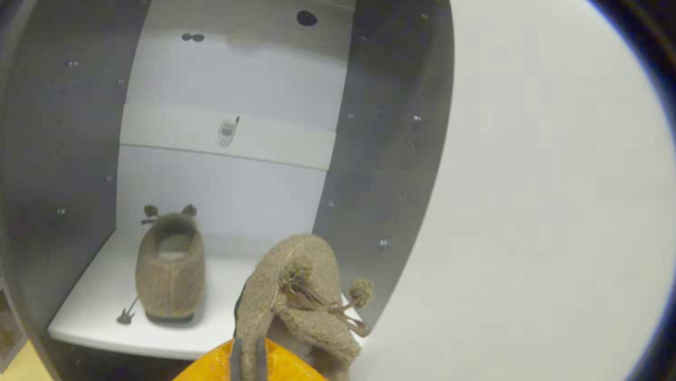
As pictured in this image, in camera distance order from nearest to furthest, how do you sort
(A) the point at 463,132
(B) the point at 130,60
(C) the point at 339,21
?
(A) the point at 463,132
(B) the point at 130,60
(C) the point at 339,21

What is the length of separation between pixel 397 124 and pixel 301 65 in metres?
0.228

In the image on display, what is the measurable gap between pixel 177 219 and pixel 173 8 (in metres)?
0.403

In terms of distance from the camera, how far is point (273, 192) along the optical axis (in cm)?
49.3

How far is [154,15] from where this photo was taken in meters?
0.342

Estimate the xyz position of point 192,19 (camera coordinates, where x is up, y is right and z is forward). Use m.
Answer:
(0.334, -0.204, 0.374)

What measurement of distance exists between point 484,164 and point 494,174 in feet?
0.047

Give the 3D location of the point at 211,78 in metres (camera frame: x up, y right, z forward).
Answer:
(0.210, -0.184, 0.411)

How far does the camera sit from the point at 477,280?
21.0 centimetres

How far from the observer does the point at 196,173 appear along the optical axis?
1.420 feet

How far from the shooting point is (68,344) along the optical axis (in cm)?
17.3

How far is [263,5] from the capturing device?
417 mm

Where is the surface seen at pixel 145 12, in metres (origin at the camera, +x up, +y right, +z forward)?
(0.346, -0.266, 0.323)

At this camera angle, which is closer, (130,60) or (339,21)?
(130,60)

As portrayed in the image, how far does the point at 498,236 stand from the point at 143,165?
1.538 ft

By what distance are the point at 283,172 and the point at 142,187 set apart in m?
0.234

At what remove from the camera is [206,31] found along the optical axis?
390 mm

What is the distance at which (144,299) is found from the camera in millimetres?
199

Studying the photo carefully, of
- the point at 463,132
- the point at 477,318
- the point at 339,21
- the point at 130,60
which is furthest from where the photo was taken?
the point at 339,21

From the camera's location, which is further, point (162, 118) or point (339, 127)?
point (339, 127)

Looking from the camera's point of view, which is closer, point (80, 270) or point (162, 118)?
point (80, 270)

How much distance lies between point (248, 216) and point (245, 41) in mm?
343

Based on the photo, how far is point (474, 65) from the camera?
9.23 inches
